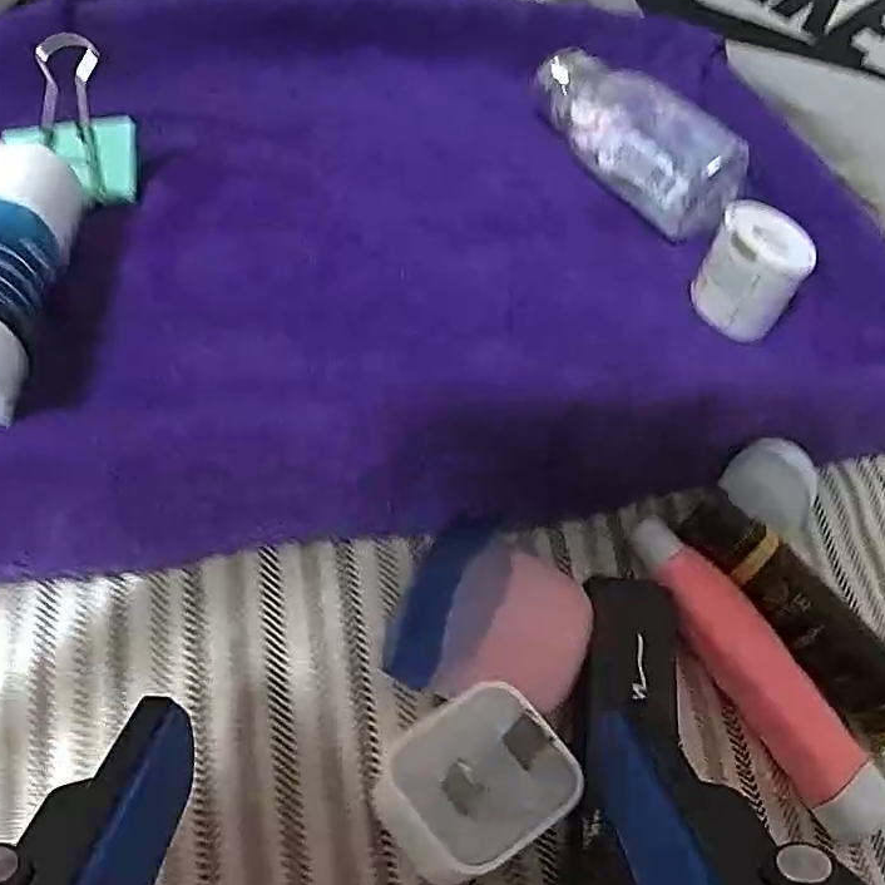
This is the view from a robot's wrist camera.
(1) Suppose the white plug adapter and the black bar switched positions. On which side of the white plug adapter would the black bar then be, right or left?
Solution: left
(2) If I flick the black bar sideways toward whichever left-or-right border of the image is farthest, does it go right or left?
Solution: left
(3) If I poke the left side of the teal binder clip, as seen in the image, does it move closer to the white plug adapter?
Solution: yes
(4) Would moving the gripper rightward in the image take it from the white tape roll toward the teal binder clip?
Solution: no
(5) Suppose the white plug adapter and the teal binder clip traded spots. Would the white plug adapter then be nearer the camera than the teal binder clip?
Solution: no
